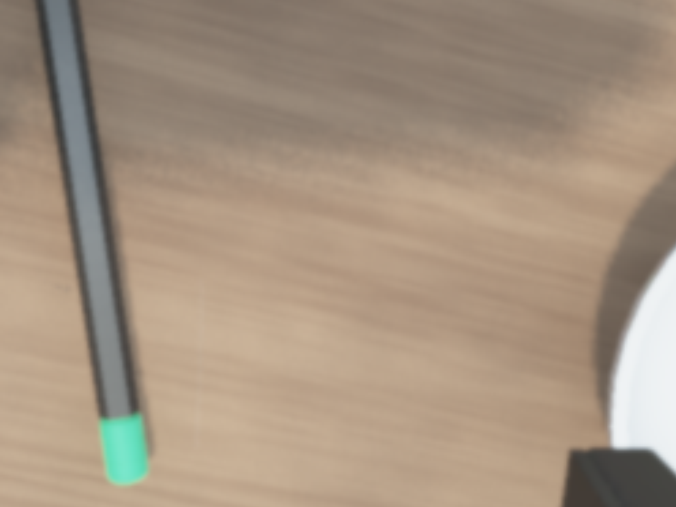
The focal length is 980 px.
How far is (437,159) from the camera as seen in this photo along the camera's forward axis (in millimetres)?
214

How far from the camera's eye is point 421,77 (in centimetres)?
21.1

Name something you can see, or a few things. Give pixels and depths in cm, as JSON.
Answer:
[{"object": "pencil", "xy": [80, 162], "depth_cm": 18.7}]

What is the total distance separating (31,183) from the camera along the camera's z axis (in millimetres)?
193

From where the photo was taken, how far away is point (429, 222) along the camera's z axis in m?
0.215

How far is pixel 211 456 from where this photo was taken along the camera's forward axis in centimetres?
20.9

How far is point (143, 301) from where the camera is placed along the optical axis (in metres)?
0.202

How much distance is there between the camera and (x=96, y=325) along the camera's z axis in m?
0.192
